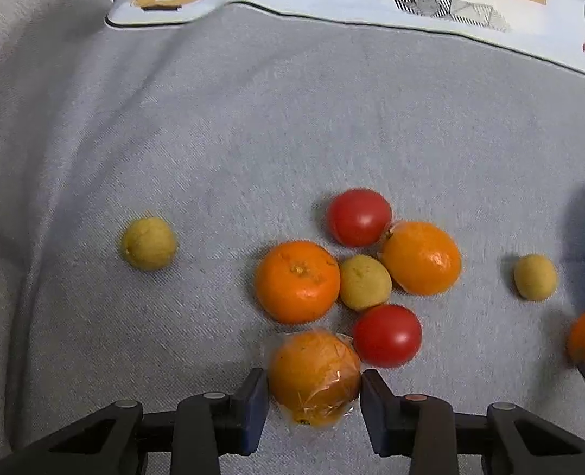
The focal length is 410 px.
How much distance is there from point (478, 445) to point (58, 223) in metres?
0.231

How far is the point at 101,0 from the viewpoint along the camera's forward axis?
0.760ft

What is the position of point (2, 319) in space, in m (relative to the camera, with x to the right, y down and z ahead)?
(-0.140, 0.035, 0.155)

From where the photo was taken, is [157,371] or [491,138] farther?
[491,138]

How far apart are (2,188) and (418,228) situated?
0.204 meters

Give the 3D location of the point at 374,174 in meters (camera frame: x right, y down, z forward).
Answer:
(0.048, -0.038, 0.235)

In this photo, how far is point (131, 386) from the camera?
17.4cm

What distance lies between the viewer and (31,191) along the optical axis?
0.638 feet

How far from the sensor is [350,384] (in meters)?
0.137

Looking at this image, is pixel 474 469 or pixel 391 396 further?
pixel 474 469

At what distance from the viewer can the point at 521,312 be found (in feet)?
0.684

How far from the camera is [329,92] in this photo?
258 mm

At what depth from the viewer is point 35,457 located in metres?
0.059

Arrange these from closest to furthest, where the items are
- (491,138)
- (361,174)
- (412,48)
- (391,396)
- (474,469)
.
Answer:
(391,396) < (474,469) < (361,174) < (491,138) < (412,48)

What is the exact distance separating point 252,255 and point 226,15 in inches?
7.53

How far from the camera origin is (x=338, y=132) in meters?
0.245

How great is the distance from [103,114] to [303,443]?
0.233 metres

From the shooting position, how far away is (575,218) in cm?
24.3

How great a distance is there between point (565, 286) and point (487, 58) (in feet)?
0.676

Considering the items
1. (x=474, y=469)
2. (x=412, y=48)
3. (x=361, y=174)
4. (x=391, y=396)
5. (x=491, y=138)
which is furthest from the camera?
(x=412, y=48)

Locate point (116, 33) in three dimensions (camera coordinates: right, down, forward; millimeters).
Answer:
(-140, -165, 270)

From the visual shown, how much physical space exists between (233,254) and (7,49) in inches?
6.10

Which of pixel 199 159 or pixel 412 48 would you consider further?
pixel 412 48
